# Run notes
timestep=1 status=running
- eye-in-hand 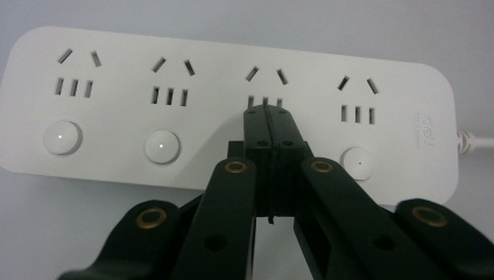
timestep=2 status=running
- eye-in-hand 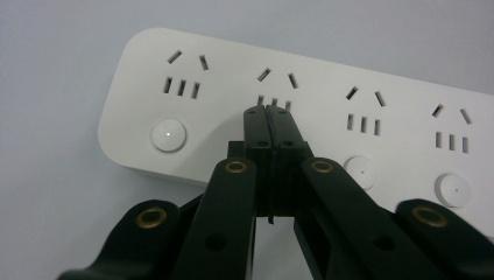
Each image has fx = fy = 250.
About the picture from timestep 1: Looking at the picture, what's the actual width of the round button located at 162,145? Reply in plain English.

Close to 1.5 cm.

